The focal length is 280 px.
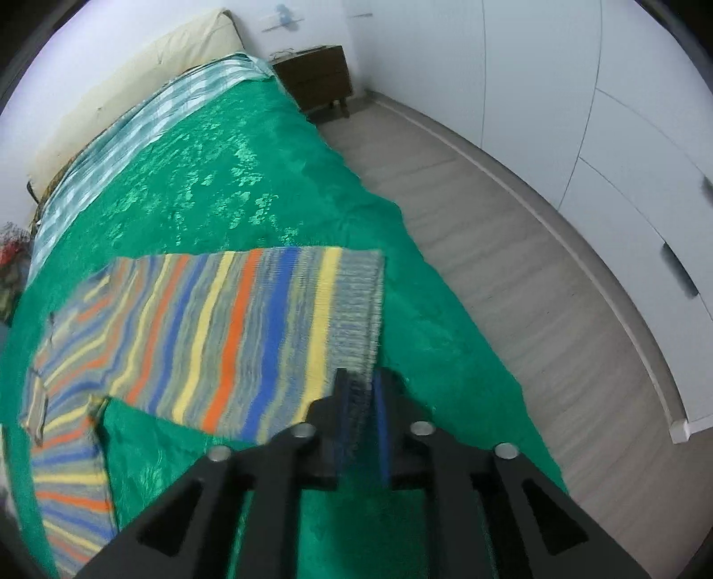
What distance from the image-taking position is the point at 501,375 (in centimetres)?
11.4

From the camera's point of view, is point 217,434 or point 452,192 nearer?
point 217,434

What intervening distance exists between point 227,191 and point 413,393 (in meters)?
0.24

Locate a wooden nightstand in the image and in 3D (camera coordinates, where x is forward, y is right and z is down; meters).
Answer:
(317, 80), at (1.084, -0.229, -1.194)

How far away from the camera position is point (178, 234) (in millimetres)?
223

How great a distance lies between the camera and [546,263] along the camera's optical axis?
699 mm

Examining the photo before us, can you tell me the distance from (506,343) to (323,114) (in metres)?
1.67

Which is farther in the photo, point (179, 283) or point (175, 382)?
point (179, 283)

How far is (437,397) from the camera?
112 mm

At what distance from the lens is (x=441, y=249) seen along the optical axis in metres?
0.79

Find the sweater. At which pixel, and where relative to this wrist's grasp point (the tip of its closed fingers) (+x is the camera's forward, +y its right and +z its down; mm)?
[214,325], offset (27, -93, -24)

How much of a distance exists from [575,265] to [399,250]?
852 millimetres

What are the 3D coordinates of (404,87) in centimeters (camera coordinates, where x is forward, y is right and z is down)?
(106.6, 22.9, -111.2)

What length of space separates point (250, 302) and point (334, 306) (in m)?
0.05

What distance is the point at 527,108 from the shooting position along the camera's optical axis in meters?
0.55

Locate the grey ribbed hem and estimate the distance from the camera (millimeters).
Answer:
(357, 307), 140 millimeters

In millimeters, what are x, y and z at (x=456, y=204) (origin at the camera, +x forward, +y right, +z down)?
(872, 338, -353)

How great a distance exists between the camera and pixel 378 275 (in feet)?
0.48

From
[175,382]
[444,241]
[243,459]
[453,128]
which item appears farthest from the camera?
[453,128]

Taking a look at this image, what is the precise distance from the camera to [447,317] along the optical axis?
130mm
